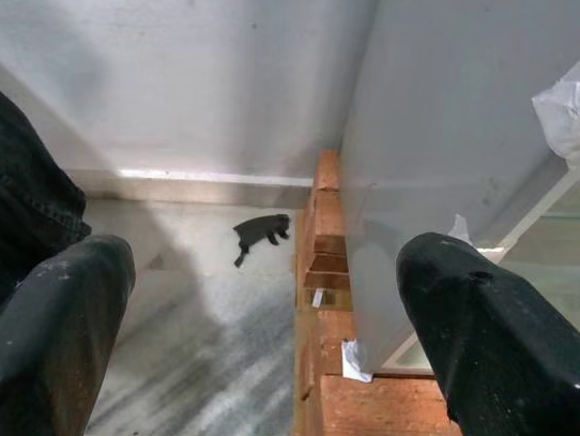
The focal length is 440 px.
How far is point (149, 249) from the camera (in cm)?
92.4
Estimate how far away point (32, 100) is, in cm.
78.7
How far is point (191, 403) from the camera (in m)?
0.76
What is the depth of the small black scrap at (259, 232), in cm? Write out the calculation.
Real size ≈ 13.0 cm
Edges: (238, 245), (288, 216)
Apparent size = √((288 − 238)² + (245 − 216)²) = 58 px
Distance = focal length × real size / apparent size = 440 × 13.0 / 58 = 98.6 cm
